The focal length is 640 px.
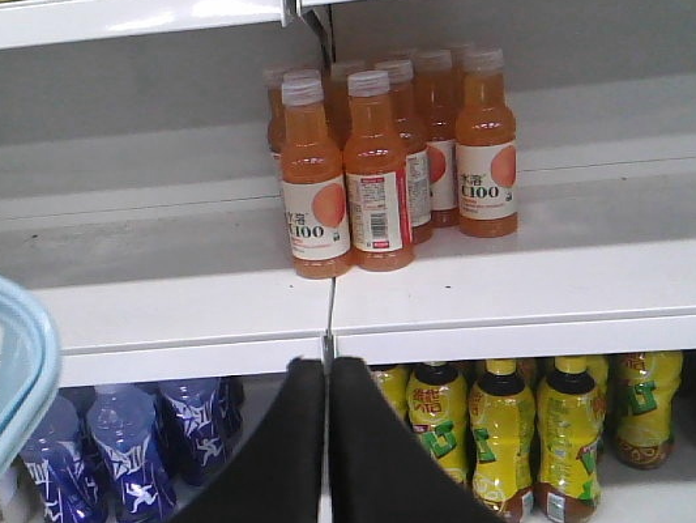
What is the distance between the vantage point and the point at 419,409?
715mm

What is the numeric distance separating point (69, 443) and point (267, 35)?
0.53 m

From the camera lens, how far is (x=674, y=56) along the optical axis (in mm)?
797

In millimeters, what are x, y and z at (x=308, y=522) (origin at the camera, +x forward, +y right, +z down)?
(70, -4, 28)

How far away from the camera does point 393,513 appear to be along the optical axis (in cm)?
7.1

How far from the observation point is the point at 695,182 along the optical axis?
804 millimetres

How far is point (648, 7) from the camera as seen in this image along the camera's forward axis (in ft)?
2.54

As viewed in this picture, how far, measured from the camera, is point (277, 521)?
0.07 meters

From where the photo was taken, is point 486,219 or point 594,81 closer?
point 486,219

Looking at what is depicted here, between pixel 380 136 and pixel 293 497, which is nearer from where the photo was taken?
pixel 293 497

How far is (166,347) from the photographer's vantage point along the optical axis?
58.0cm

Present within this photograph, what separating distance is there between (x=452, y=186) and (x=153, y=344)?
14.50 inches

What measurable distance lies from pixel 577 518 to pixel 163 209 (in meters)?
0.63

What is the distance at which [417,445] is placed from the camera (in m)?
0.09

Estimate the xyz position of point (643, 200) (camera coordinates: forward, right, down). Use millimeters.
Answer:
(767, 340, -70)

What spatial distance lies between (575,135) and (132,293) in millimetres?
572

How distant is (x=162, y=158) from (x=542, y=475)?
1.992 ft

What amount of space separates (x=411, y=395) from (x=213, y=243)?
11.59 inches

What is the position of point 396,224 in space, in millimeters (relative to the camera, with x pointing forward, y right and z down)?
(651, 48, -37)

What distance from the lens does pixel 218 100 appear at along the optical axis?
83.7 centimetres

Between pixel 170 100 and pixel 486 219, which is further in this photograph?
pixel 170 100

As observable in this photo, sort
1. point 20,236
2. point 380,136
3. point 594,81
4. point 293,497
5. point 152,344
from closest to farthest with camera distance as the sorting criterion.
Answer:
point 293,497 < point 152,344 < point 380,136 < point 594,81 < point 20,236

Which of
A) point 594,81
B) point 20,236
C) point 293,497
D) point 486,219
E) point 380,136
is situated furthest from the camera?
point 20,236
